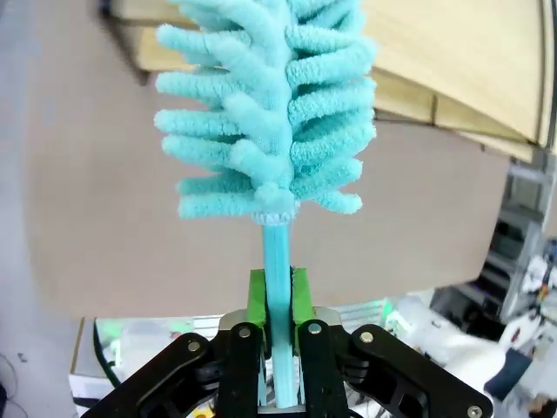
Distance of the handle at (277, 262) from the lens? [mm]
The depth is 119 millimeters.
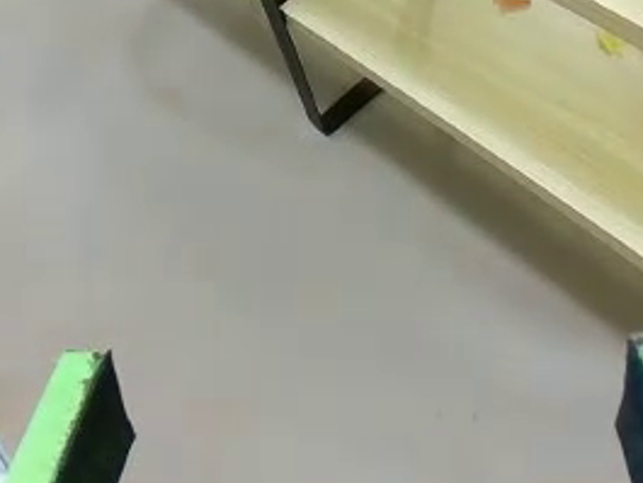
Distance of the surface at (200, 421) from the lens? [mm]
The depth is 677 millimeters.
